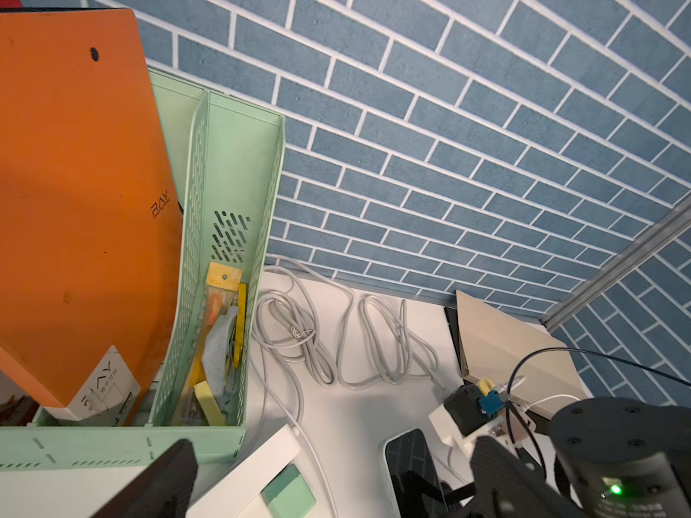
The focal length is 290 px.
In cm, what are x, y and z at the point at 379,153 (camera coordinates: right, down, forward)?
(5.3, -15.4, 47.1)

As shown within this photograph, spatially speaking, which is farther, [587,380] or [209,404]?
[587,380]

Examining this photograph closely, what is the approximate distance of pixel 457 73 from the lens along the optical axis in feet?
1.362

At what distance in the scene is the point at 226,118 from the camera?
330mm

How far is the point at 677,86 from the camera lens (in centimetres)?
46.4

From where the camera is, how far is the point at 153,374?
1.114 ft

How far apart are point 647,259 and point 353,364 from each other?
0.694m

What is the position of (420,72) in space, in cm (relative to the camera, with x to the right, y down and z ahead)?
(10.0, -23.4, 40.9)

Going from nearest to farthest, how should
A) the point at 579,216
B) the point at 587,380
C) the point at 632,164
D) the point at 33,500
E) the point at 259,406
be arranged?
the point at 33,500, the point at 259,406, the point at 632,164, the point at 579,216, the point at 587,380

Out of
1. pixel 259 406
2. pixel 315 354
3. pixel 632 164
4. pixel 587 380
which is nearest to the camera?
pixel 259 406

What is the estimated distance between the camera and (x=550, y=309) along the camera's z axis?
30.60 inches

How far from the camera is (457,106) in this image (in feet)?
1.446

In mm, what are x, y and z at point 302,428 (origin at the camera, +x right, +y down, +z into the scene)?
(-57, 207, 364)

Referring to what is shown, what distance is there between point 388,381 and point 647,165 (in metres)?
0.581

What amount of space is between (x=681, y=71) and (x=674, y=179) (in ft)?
0.678

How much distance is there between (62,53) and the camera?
0.200 m

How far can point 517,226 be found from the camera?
593mm

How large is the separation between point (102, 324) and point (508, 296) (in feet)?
2.568

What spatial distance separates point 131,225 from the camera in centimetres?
28.3

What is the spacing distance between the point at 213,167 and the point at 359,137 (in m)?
0.215

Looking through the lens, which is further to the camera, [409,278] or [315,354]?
[409,278]

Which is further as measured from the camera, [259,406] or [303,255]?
[303,255]

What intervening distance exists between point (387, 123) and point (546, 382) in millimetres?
565
